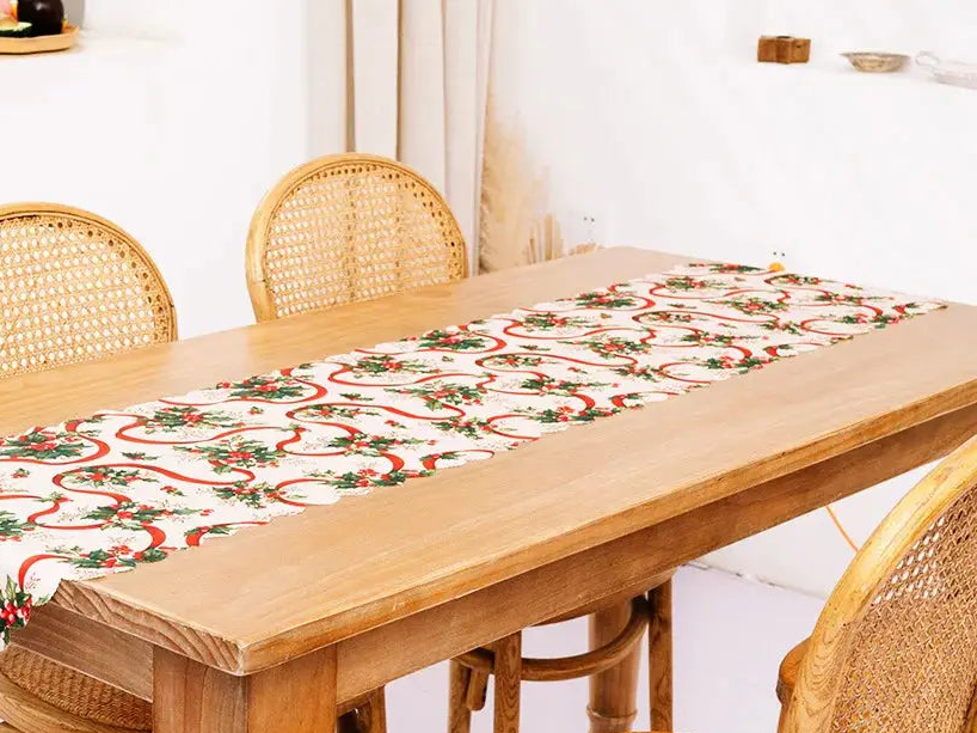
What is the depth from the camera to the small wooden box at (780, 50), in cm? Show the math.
Edge pixels: (756, 48), (810, 52)
Actual size across the line of sight: about 10.5 cm
Size in pixels = sqrt((810 - 756)^2 + (52 - 48)^2) = 54 px
Focal length: about 1810 px
Depth = focal length * actual size / size in pixels = 1810 * 10.5 / 54 = 351.9 cm
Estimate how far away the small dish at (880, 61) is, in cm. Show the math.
Edge pixels: (842, 57), (909, 57)
Actual size across the line of sight: about 12.4 cm
Size in pixels = 909 - 842 = 67 px
Depth = focal length * actual size / size in pixels = 1810 * 12.4 / 67 = 335.0 cm
